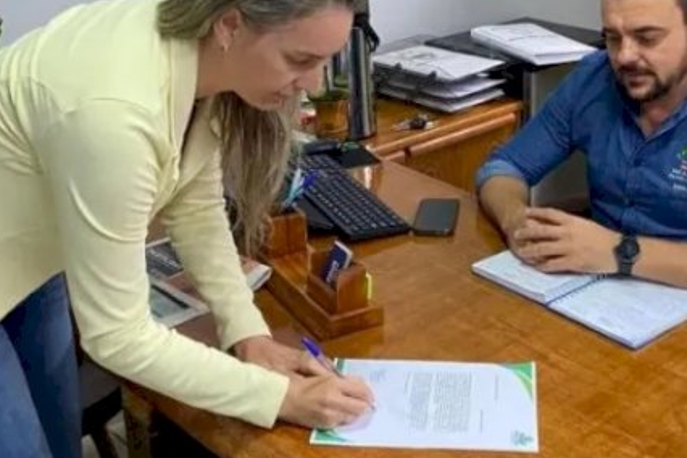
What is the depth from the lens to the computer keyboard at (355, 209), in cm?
172.0
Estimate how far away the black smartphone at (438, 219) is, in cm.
172.4
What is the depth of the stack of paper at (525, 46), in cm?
266.0
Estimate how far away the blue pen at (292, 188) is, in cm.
169.3
